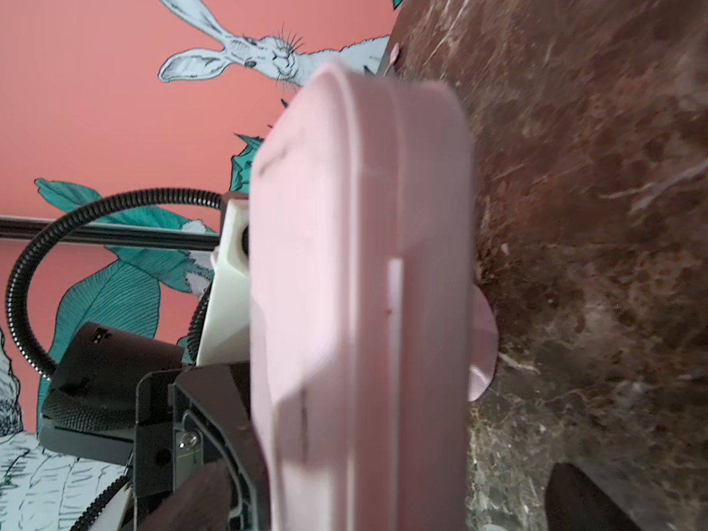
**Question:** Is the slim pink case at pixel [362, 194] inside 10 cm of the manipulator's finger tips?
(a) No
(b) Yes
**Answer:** b

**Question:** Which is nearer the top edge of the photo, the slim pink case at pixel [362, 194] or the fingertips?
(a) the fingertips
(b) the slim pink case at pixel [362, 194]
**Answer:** b

